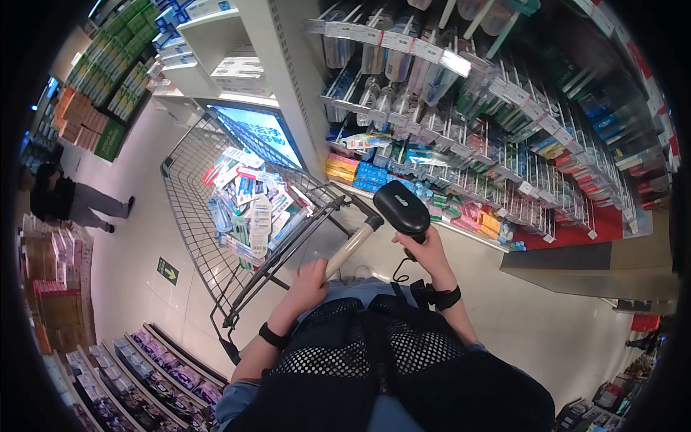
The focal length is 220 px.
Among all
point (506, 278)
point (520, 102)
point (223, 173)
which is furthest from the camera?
point (506, 278)

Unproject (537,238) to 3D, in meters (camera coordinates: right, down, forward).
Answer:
(1.133, 0.095, 0.974)

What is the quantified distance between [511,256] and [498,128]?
1183 millimetres

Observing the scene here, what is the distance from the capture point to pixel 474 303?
1423 mm

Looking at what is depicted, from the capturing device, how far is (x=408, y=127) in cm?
61.4

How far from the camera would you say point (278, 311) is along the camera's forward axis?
0.365 meters

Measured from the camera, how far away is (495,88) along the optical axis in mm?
327

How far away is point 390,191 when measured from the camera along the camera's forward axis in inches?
14.14

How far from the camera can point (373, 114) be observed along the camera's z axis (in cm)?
62.1

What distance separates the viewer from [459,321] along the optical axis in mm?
345

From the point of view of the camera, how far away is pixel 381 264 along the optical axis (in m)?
1.434

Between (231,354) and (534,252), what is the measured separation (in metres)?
1.915

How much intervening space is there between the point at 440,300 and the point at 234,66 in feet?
2.839

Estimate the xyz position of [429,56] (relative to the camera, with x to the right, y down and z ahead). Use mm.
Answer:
(156, -327, 323)

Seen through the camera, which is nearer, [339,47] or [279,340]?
[279,340]

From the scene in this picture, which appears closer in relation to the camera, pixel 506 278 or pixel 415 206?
pixel 415 206

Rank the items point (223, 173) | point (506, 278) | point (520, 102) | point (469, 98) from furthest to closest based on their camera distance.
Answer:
point (506, 278), point (223, 173), point (469, 98), point (520, 102)

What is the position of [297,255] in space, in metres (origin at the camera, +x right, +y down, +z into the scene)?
(-0.352, 0.219, 1.433)

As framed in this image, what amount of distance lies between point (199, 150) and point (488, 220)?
1664 millimetres

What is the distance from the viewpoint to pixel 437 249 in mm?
358

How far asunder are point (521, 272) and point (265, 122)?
2.024 m

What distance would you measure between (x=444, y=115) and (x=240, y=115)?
85.8 centimetres

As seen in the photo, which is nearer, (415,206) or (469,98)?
(415,206)
